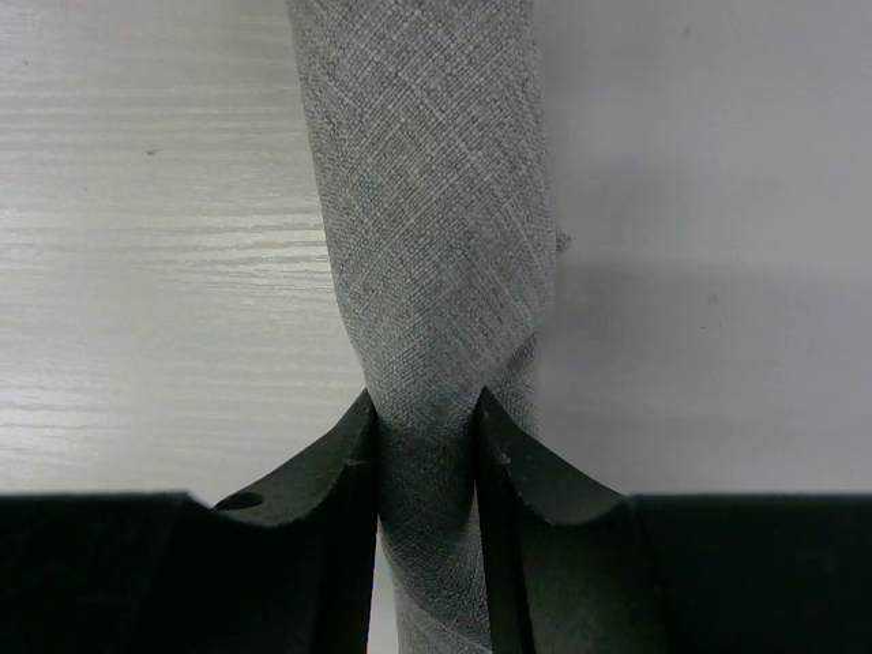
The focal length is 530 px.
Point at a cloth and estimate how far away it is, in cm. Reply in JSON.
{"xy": [423, 102], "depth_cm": 9.8}
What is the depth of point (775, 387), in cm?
14.7
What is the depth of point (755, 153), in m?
0.130
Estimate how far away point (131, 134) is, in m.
0.141
